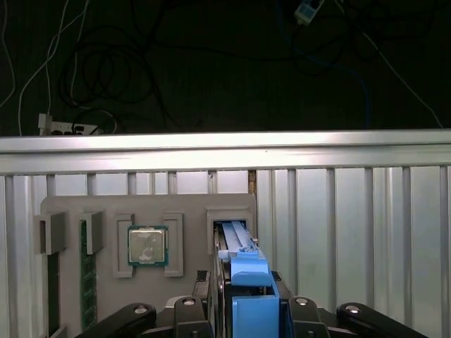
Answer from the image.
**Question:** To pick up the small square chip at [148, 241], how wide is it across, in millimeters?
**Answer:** 35 millimeters

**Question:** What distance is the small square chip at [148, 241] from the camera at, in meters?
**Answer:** 0.253 meters

